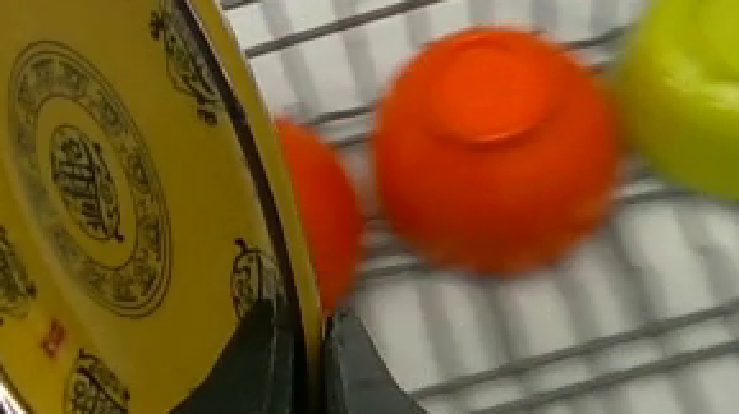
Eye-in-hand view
Which way must the orange bowl @ x=494, y=131 move to be centred horizontally in the photo, right or left?
Answer:
left
At a 70mm opening, is the orange bowl @ x=494, y=131 too wide for the gripper fingers? Yes or no?
Answer:
yes
Toward which side of the image, left or right, must the patterned plate @ x=70, y=136 move to be horizontally centred?
Answer:
right
Depth relative to the camera, the orange bowl @ x=494, y=131 vs the patterned plate @ x=70, y=136: closer or farther?
Answer:
farther
